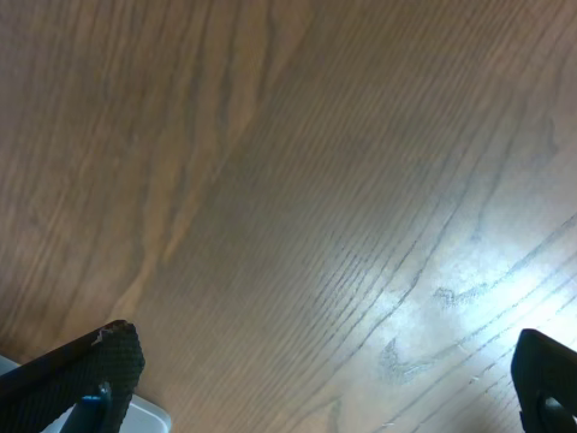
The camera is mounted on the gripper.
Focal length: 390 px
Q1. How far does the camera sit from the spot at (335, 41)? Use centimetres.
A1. 24.1

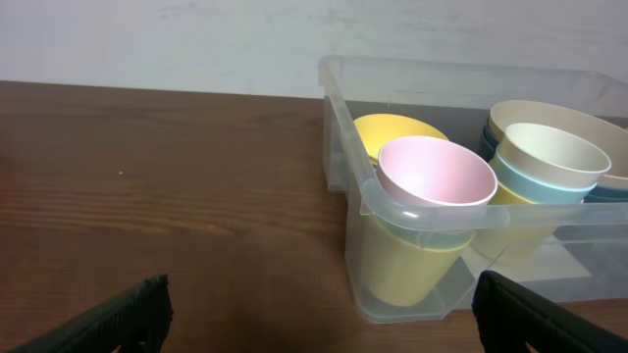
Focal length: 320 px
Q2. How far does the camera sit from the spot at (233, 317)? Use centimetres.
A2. 25.4

